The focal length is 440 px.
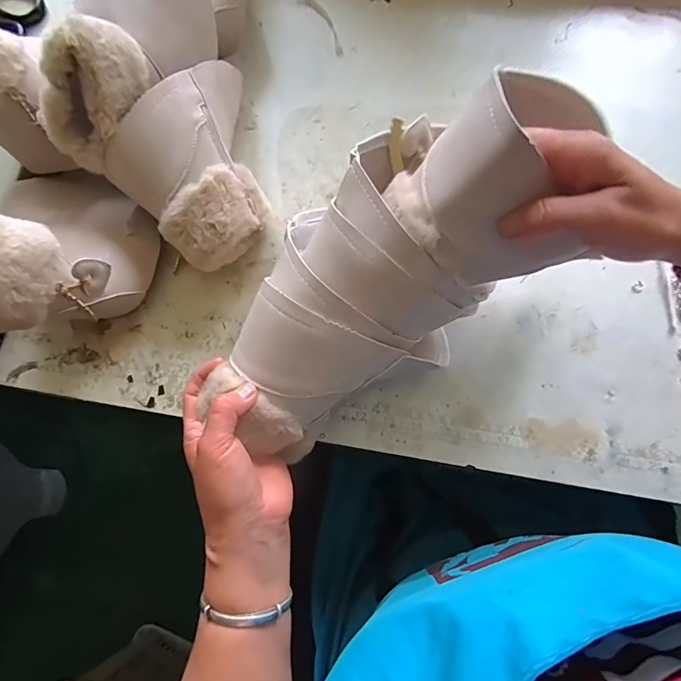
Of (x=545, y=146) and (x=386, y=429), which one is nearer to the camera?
(x=545, y=146)

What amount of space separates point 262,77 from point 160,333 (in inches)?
12.25

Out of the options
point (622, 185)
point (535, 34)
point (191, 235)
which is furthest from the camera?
point (535, 34)

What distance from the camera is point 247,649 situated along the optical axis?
28.5 centimetres

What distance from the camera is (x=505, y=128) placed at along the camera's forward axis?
0.829 ft

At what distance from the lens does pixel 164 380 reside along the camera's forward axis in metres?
0.42

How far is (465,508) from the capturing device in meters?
0.47

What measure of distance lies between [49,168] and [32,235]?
15.0cm

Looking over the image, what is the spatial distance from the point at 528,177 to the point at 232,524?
28.2 centimetres

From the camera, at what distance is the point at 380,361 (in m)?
0.32

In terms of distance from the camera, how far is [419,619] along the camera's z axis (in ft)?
0.77

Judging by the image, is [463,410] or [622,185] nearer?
[622,185]

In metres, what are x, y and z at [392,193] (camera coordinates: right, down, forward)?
(0.036, -0.099, 0.305)

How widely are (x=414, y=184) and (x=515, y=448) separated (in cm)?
24.0

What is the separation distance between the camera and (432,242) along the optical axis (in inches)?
11.47

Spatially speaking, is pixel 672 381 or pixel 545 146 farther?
pixel 672 381

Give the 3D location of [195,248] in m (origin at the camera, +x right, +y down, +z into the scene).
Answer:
(-0.124, -0.078, 0.382)

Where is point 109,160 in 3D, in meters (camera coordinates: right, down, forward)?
(-0.198, -0.154, 0.386)

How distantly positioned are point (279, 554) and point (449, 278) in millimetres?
226

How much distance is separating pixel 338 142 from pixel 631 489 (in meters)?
0.43

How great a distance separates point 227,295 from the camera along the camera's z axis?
17.29 inches

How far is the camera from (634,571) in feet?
0.66

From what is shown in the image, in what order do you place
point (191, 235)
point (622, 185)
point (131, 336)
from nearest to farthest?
point (622, 185), point (191, 235), point (131, 336)
